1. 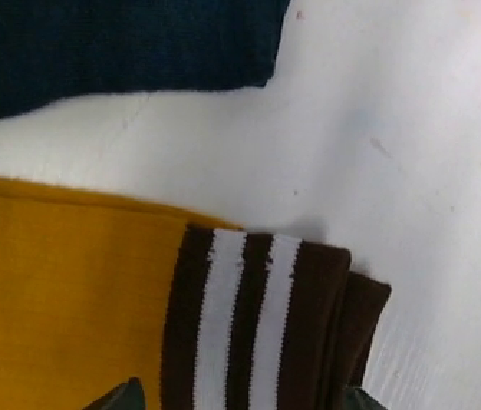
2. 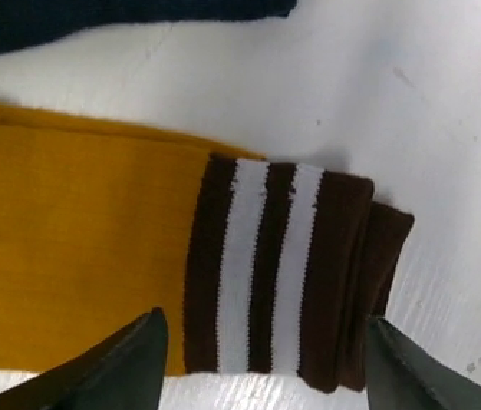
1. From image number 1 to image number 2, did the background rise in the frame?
Yes.
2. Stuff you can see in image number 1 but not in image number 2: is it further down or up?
Up.
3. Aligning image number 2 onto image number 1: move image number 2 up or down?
Down.
